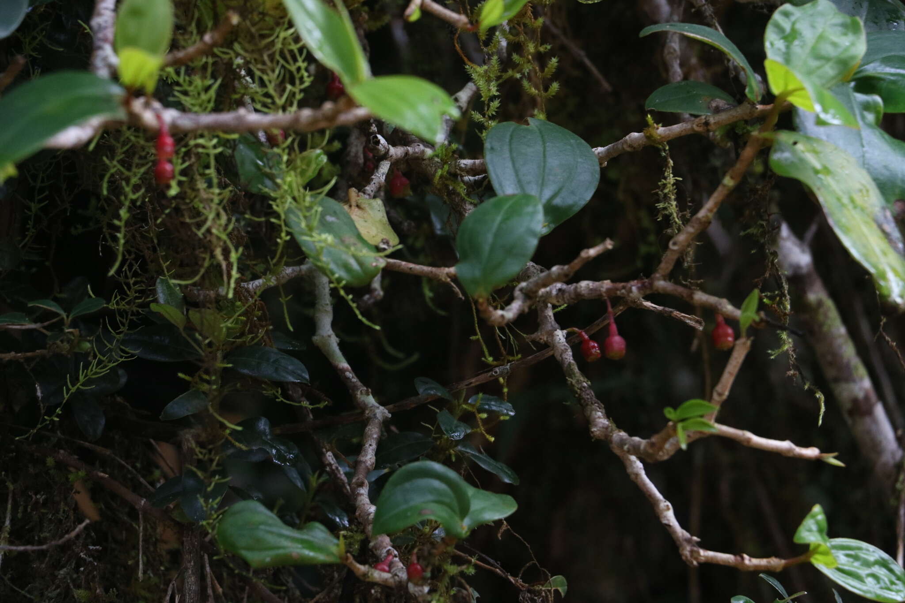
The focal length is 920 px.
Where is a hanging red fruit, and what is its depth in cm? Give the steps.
Position in the image: (614, 338)
Opposite edges: (608, 298), (616, 359)
Size in pixels = sqrt((616 - 608)**2 + (359 - 298)**2) = 62 px
True size ~ 2.9 cm
Distance from the camera = focal length * true size / size in pixels = 920 * 2.9 / 62 = 43.0 cm
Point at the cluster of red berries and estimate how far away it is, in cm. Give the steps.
Position in the image: (164, 153)
Opposite edges: (162, 115), (164, 185)
Size in pixels = sqrt((164 - 162)**2 + (185 - 115)**2) = 70 px
True size ~ 2.8 cm
Distance from the camera = focal length * true size / size in pixels = 920 * 2.8 / 70 = 36.8 cm
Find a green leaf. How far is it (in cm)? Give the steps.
Position in the image: (274, 538)
Opposite edges: (217, 525), (340, 553)
Size in pixels = sqrt((340 - 217)**2 + (553 - 525)**2) = 126 px
True size ~ 5.5 cm
Distance from the camera = focal length * true size / size in pixels = 920 * 5.5 / 126 = 40.2 cm
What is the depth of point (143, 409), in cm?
58.8
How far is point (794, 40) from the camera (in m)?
0.419
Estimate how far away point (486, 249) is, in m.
0.392
